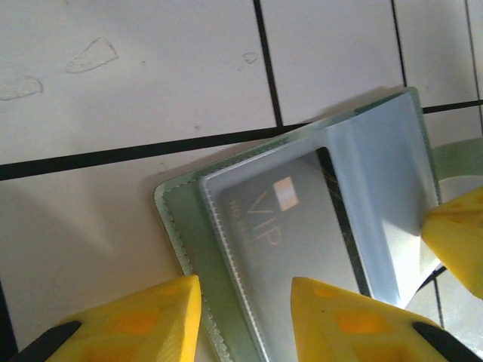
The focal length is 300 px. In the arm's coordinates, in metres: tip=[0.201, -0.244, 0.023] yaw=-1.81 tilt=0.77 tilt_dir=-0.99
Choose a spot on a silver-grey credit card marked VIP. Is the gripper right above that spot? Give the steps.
Silver-grey credit card marked VIP: pixel (287, 219)
Where the gripper would land: (236, 287)
Error right in the picture ≈ 0.020 m
Error up in the picture ≈ 0.022 m
Picture right, in the arm's axes = (cos(yaw), sin(yaw)) = (cos(-1.81), sin(-1.81)) = (-0.237, -0.972)
Picture up, in the arm's axes = (-sin(yaw), cos(yaw)) = (0.972, -0.237)
Move = error right · picture right + error up · picture up = 0.020 · (-0.237, -0.972) + 0.022 · (0.972, -0.237) = (0.017, -0.025) m
Target = tip + move = (0.201, -0.244) + (0.017, -0.025) = (0.218, -0.269) m
Distance to move = √(0.017² + (-0.025)²) = 0.030 m
Lined up (within 0.02 m)? 0.030 ≥ 0.02, so no
